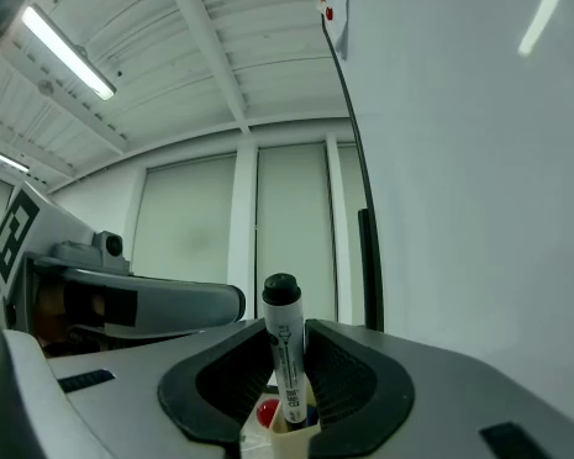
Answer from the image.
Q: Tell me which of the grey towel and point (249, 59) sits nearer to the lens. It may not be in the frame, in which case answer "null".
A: null
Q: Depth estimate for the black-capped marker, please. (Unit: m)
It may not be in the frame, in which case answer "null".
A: 0.08m
